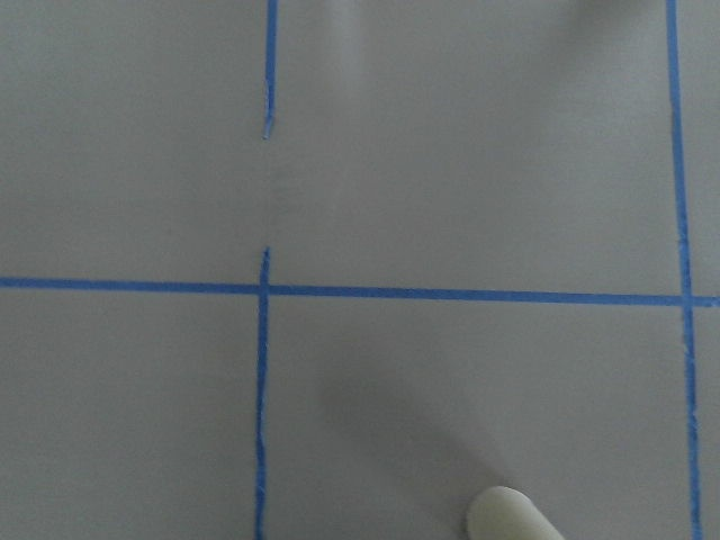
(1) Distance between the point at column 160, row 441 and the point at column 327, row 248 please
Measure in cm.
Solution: approximately 24.0 centimeters
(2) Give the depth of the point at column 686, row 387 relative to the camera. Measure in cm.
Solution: approximately 47.9 centimeters
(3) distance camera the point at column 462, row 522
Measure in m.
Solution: approximately 0.473 meters
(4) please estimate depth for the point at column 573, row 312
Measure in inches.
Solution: approximately 19.2 inches
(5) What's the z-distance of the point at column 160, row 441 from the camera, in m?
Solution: approximately 0.495 meters
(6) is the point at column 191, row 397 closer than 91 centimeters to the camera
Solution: yes
